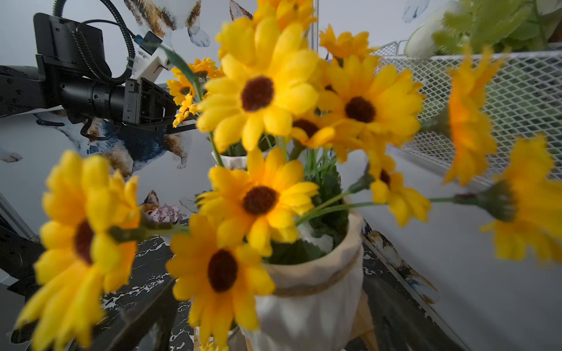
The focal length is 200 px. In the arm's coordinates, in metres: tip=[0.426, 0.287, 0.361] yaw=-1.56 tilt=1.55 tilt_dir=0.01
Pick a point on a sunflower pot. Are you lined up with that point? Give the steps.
Sunflower pot: at (307, 315)
Going straight down, the gripper lands at: (274, 289)
Error right in the image ~ 0.015 m
Error up in the image ~ -0.005 m
Image right, in the arm's axes = (cos(yaw), sin(yaw)) = (cos(-1.56), sin(-1.56)) = (0.011, -1.000)
Image up, in the arm's axes = (-sin(yaw), cos(yaw)) = (1.000, 0.011)
Move = error right * image right + error up * image up = 0.015 * (0.011, -1.000) + (-0.005) * (1.000, 0.011) = (-0.005, -0.015) m
Goal = tip + move = (0.426, 0.287) + (-0.005, -0.015) = (0.421, 0.272) m
Length of the move = sqrt((-0.005)**2 + (-0.015)**2) = 0.016 m
Lined up (within 0.02 m)? 0.016 < 0.02, so yes
